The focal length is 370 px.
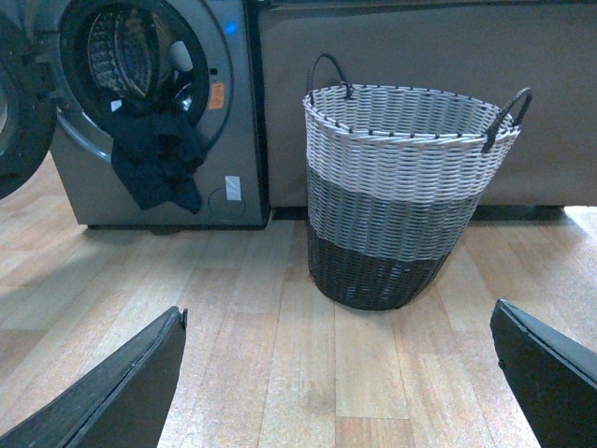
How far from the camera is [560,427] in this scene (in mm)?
79

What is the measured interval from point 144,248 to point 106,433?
1120 millimetres

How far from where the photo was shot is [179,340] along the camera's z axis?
9.7 cm

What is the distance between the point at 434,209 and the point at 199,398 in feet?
1.844

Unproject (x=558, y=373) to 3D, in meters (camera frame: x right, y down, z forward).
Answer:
(0.055, 0.032, 0.078)

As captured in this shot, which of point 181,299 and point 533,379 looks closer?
point 533,379

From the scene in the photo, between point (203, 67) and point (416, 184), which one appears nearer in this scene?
point (416, 184)

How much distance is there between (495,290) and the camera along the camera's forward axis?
36.62 inches

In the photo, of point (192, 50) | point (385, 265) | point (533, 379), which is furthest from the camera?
point (192, 50)

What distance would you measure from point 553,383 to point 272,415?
0.647 m

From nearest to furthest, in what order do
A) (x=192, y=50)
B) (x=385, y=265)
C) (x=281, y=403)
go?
(x=281, y=403), (x=385, y=265), (x=192, y=50)

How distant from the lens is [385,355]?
75.6 cm

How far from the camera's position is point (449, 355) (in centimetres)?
75.5

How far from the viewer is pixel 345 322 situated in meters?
0.851

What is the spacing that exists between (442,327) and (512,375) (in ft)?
2.615

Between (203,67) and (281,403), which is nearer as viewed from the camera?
(281,403)

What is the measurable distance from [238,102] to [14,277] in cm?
76.1

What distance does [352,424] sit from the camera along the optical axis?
0.628 meters

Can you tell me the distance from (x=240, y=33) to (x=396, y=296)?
708 millimetres

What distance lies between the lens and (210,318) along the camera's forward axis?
856mm

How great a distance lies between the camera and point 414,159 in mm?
656

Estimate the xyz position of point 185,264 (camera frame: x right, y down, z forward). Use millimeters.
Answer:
(-315, 112, 1038)

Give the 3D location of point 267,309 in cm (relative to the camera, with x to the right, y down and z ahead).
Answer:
(-7.5, 20.4, 88.8)
